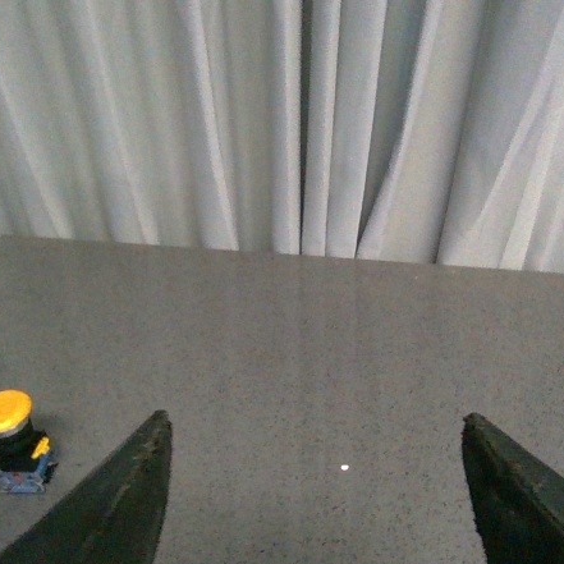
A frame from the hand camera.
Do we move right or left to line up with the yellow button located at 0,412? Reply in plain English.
For the yellow button located at 0,412, it's left.
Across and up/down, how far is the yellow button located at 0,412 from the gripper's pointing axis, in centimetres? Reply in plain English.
It's 19.3 cm left and 15.8 cm down in the gripper's frame.
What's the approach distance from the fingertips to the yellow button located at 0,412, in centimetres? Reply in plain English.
About 18.4 cm along the axis.
